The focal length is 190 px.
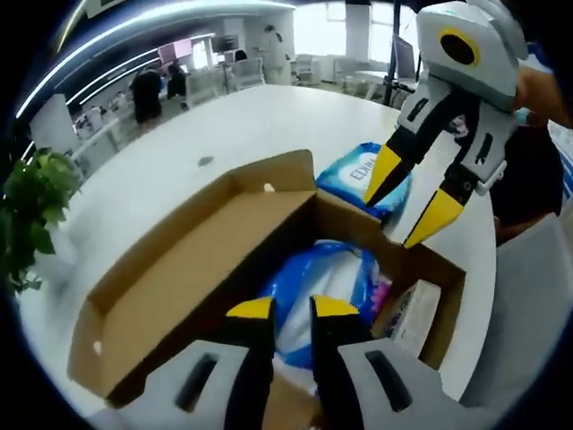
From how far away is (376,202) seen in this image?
140 millimetres

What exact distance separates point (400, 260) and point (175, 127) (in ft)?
2.601

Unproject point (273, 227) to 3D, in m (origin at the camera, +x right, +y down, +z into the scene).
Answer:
(-0.015, 0.010, 0.140)

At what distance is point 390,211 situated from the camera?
8.37 inches

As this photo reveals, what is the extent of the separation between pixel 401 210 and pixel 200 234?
28.4 cm

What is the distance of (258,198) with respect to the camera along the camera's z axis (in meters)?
0.217

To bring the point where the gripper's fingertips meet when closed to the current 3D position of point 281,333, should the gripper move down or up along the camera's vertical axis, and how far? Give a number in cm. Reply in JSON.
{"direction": "down", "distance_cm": 3.7}

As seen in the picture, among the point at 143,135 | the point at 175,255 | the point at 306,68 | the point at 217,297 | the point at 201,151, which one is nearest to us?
the point at 217,297

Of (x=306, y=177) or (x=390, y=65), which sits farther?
(x=390, y=65)

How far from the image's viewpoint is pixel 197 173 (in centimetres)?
34.7

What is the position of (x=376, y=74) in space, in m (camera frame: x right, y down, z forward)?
(0.959, -1.610, 1.604)

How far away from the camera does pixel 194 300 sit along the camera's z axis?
0.335 feet

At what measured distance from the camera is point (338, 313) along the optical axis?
0.083 meters

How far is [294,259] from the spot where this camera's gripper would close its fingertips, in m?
0.033

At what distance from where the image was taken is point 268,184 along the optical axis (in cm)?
21.9

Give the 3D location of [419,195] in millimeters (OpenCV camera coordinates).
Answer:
(221, -32, 280)

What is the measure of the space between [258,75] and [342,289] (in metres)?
3.331

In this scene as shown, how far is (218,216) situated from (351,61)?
496.5cm

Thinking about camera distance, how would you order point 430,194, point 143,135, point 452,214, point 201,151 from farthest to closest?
1. point 143,135
2. point 201,151
3. point 430,194
4. point 452,214

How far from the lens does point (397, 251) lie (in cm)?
13.9

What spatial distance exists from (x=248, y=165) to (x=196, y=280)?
15.6cm

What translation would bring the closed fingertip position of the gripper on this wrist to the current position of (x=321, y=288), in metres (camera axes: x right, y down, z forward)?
(0.026, 0.011, 0.023)

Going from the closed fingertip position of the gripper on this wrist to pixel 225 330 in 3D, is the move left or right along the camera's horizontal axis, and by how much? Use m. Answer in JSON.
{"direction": "left", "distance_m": 0.028}

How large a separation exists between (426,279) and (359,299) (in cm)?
6.5

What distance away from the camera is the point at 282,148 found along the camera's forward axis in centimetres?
38.5

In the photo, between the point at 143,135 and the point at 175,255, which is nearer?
the point at 175,255

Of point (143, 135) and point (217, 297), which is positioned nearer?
point (217, 297)
